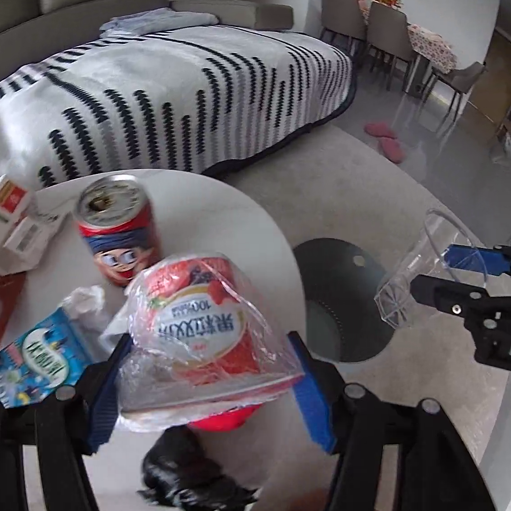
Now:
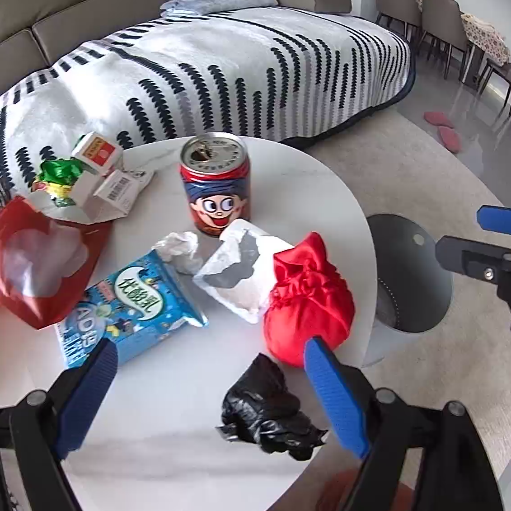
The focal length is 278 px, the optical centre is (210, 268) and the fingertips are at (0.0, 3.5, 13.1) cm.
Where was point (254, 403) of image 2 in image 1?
[170, 472]
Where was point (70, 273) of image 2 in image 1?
out of view
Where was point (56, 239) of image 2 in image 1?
out of view
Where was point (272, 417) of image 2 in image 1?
[190, 485]
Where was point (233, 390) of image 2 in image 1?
[149, 456]
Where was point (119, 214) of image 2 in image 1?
[29, 266]
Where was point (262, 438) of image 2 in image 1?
[183, 504]
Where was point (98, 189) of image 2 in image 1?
[8, 240]
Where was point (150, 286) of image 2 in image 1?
[55, 350]
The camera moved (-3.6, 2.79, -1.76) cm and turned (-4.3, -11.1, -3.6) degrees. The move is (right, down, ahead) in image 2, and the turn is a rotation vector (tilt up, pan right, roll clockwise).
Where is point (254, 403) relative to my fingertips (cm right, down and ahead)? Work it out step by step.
Same point in image 1: (170, 472)
Lens distortion: too large to triangulate
Estimated depth ≈ 17.8 cm
Right of the camera ≈ 3.1 cm
Down from the camera ≈ 9.6 cm
From the fingertips = (right, down, depth) - fingertips = (3.1, 9.6, 17.8) - (0.0, 3.5, 13.1) = (3.1, 6.1, 4.7) cm
If I closed now, would that point be between the fingertips? no
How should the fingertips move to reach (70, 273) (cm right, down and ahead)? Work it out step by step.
Same point in image 1: out of view, so can't triangulate
Estimated depth ≈ 25.4 cm
Right of the camera ≈ -14.0 cm
Down from the camera ≈ 0.5 cm
From the fingertips = (right, down, depth) - fingertips = (-14.0, 0.5, 25.4) - (0.0, 3.5, 13.1) = (-14.0, -3.0, 12.3) cm
If I closed now, would that point be between the fingertips? no
